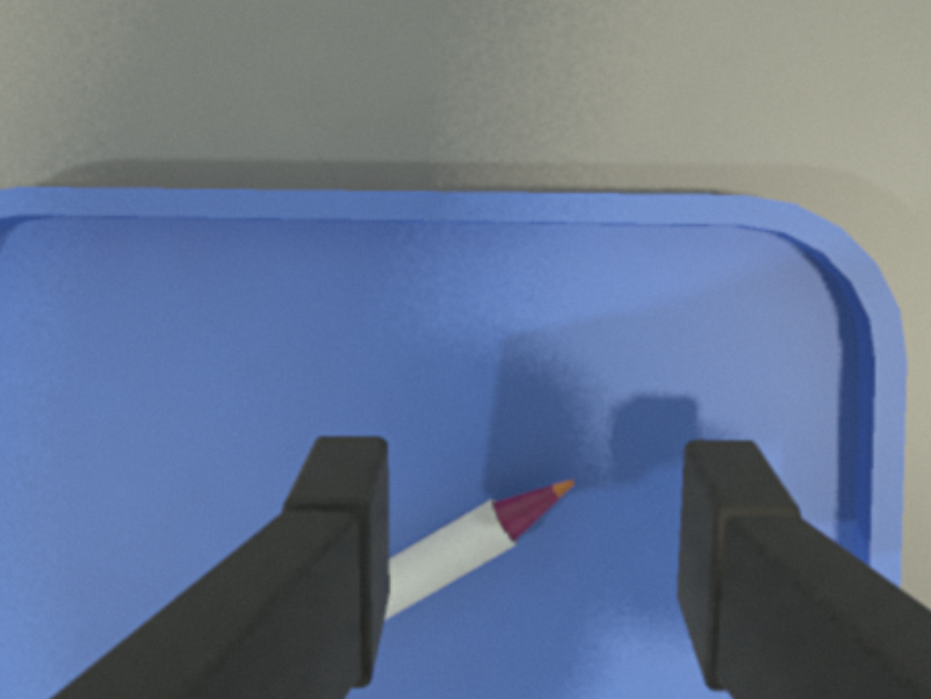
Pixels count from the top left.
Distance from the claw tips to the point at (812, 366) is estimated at 2 inches.
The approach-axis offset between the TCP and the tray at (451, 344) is 1 inch.
